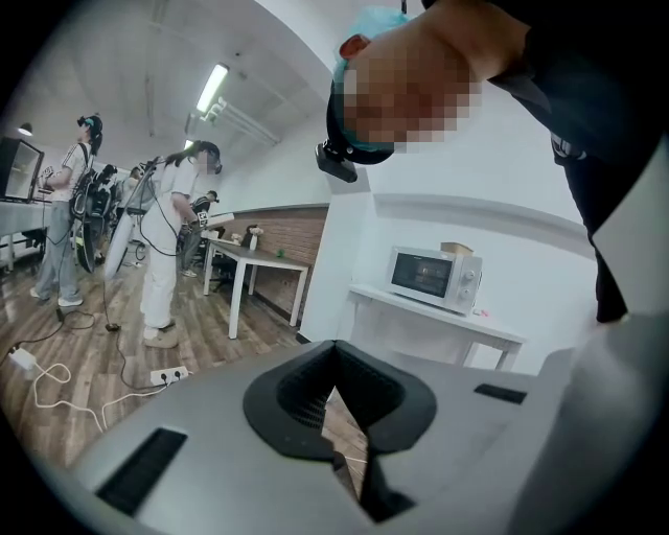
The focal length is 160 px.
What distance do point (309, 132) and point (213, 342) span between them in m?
2.894

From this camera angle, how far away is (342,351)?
0.095 meters

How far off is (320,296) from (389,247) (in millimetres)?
728

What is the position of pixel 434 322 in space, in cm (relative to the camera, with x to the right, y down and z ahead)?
(40.8, 22.9, 55.0)

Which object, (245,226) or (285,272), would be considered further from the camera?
(245,226)

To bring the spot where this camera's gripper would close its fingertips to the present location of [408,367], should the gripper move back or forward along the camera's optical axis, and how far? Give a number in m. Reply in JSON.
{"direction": "back", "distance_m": 0.046}

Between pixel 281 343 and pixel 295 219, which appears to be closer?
pixel 281 343

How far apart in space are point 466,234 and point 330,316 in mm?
1233

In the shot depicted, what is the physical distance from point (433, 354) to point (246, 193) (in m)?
3.852

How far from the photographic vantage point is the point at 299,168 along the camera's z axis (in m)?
1.955

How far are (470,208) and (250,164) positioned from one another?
4127mm

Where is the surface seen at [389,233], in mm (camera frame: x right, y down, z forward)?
(475, -267, 1263)

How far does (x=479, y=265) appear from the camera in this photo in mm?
501

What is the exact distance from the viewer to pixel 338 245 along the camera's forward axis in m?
1.333

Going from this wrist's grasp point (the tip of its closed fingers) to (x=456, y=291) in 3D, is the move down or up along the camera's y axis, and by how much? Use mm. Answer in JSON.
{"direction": "down", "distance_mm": 53}

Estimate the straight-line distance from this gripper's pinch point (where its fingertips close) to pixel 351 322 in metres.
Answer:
0.722

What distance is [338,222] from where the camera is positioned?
53.65 inches

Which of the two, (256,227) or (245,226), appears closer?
(256,227)

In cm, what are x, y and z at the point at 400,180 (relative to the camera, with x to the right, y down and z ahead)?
(53.8, -67.3, 110.0)

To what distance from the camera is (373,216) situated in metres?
1.297

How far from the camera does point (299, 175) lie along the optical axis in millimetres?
1929

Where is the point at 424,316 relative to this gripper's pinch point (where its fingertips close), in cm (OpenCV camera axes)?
(36.6, 15.2, 46.1)

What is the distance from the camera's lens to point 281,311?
6.530 feet

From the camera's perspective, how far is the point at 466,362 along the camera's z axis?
815mm

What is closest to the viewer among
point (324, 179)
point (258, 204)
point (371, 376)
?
point (371, 376)

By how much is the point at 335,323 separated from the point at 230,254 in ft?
3.626

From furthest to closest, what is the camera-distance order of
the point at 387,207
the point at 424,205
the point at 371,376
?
the point at 387,207 → the point at 424,205 → the point at 371,376
